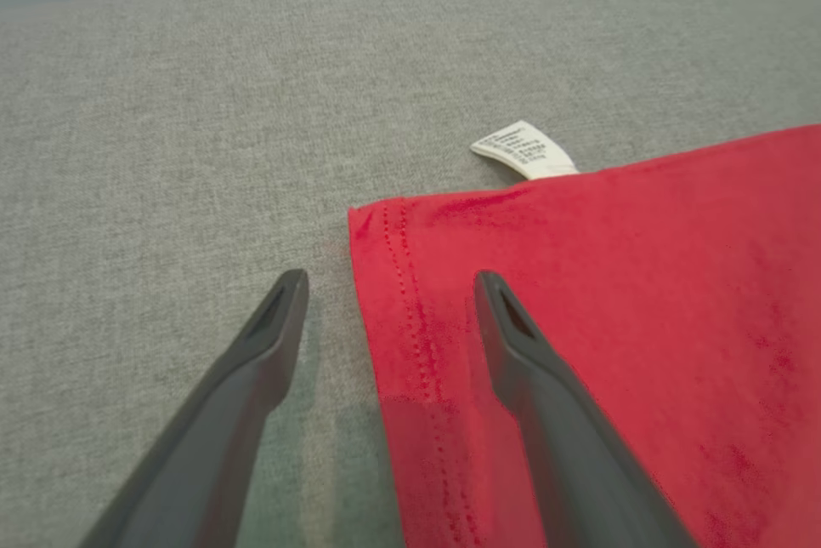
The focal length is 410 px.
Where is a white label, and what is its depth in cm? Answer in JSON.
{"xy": [525, 150], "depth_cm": 14.3}
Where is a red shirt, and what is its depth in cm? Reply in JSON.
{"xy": [642, 308], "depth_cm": 12.1}
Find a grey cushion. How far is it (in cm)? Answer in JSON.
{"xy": [47, 223], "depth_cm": 12.7}
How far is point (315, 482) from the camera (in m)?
0.100
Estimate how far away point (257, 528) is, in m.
0.096
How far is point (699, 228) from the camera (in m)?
0.135
